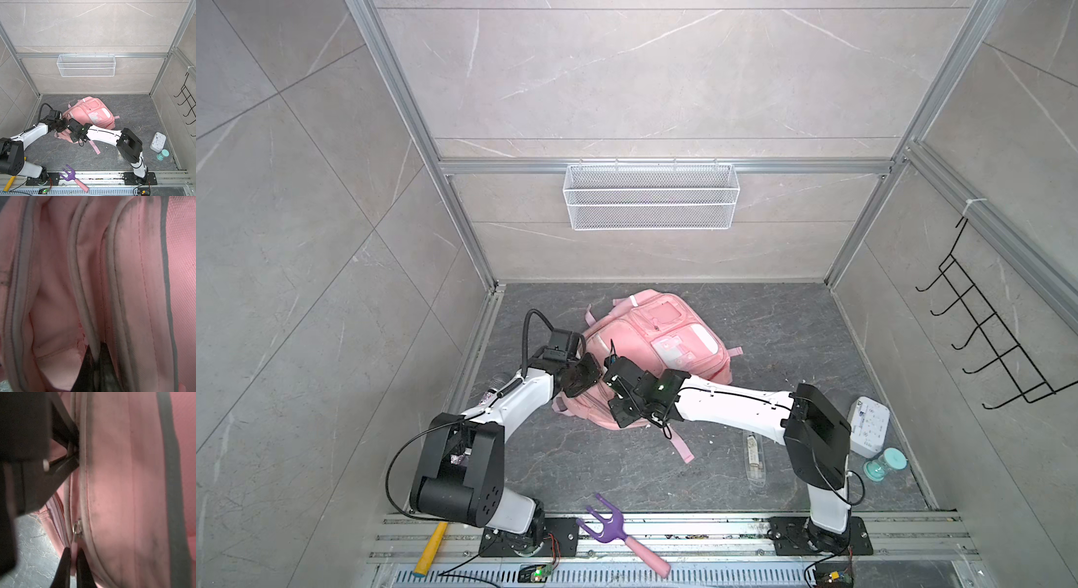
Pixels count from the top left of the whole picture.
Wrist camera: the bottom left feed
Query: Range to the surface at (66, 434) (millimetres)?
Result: 76 millimetres
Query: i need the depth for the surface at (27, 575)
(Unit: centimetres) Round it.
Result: 16 centimetres
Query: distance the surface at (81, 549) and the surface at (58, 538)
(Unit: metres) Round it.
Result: 0.07 metres
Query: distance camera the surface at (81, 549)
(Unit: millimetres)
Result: 89 millimetres
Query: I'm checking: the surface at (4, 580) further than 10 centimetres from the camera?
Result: yes
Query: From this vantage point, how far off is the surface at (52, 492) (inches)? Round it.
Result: 2 inches
